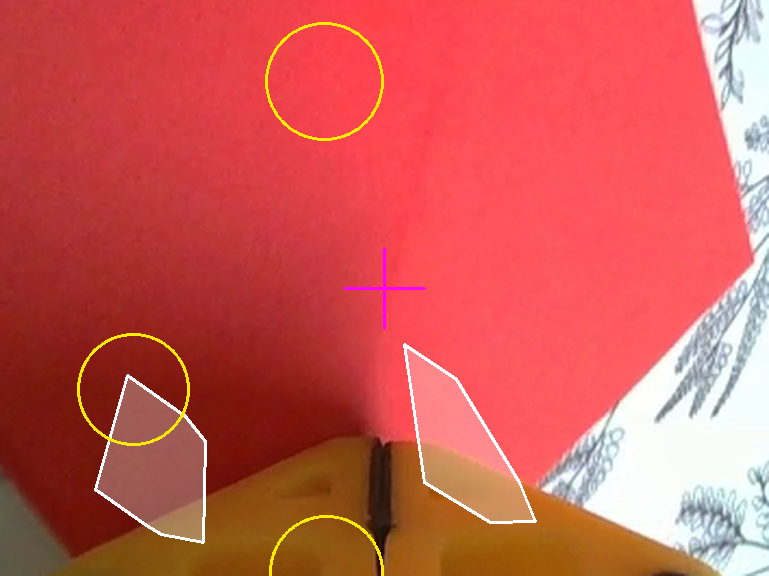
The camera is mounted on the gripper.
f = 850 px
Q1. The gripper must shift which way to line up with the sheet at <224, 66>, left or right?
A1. left

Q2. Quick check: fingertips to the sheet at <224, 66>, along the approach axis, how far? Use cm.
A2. 0.5 cm

